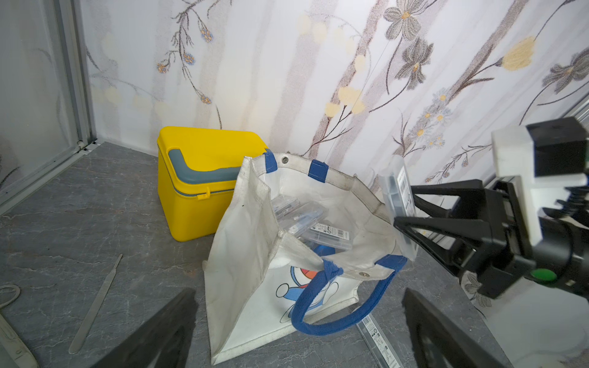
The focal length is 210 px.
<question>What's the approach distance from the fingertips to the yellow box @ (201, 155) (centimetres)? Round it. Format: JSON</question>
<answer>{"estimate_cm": 27}</answer>
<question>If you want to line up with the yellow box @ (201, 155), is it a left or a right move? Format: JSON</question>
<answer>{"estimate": "left"}</answer>
